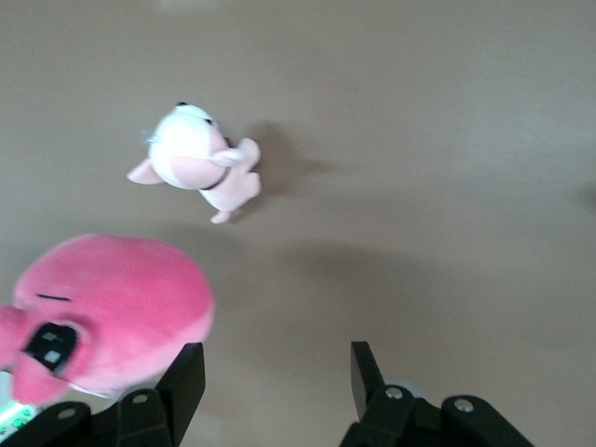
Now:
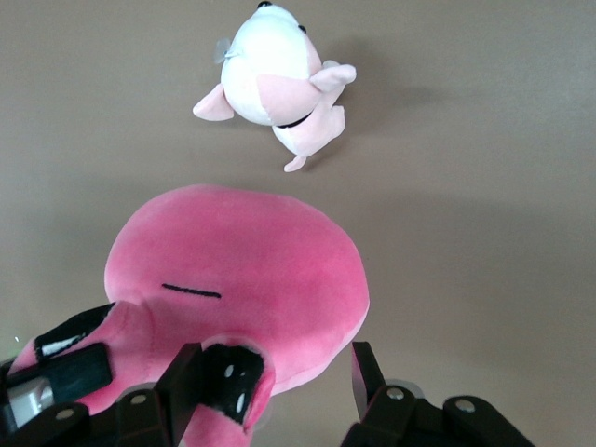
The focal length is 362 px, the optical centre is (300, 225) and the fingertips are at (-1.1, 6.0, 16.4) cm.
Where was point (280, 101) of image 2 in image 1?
[187, 173]
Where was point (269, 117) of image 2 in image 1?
[183, 184]
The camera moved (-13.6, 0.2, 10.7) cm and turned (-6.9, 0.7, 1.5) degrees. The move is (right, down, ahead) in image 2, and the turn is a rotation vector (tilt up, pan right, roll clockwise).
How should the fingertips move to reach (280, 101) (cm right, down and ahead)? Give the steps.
Match in image 1: (187, 173)
Lens distortion: small
With the camera's turn undone = (187, 173) rotated by (6.9, -0.7, -1.5) degrees = (177, 130)
Shift in x = 177 − 280 = -103 px
Pixels from centre = 177 − 300 = -123 px
Depth = (focal length × move right − pixels from centre × move ahead) ÷ shift = (362 × (-13.6) − (-123) × 10.7) ÷ (-103) = (-4923.2 − (-1316.1)) ÷ (-103) = -3607.1 ÷ (-103) = 35.0 cm
Right of the camera = (x − centre x) × depth ÷ focal length = (280 − 300) × 35.0 ÷ 362 = -1.9 cm
Down from the camera = (y − centre y) × depth ÷ focal length = (101 − 225) × 35.0 ÷ 362 = -12.0 cm
From the fingertips = (right, down, depth) − fingertips = (-1.9, -12.0, 35.0) − (-1.1, 6.0, 16.4) = (-0.8, -18.0, 18.6) cm
Would the fingertips close on that exact spot? no
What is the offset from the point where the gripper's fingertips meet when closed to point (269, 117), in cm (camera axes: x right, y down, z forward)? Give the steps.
Match in image 1: (183, 184)
Lens distortion: small
With the camera's turn undone = (183, 184) rotated by (6.9, -0.7, -1.5) degrees = (174, 142)
Shift in x = 174 − 269 = -95 px
Pixels from centre = 174 − 300 = -126 px
Depth = (focal length × move right − pixels from centre × move ahead) ÷ shift = (362 × (-13.6) − (-126) × 10.7) ÷ (-95) = (-4923.2 − (-1348.2)) ÷ (-95) = -3575 ÷ (-95) = 37.6 cm
Right of the camera = (x − centre x) × depth ÷ focal length = (269 − 300) × 37.6 ÷ 362 = -3.2 cm
Down from the camera = (y − centre y) × depth ÷ focal length = (117 − 225) × 37.6 ÷ 362 = -11.2 cm
From the fingertips = (right, down, depth) − fingertips = (-3.2, -11.2, 37.6) − (-1.1, 6.0, 16.4) = (-2.1, -17.2, 21.2) cm
Would the fingertips close on that exact spot? no
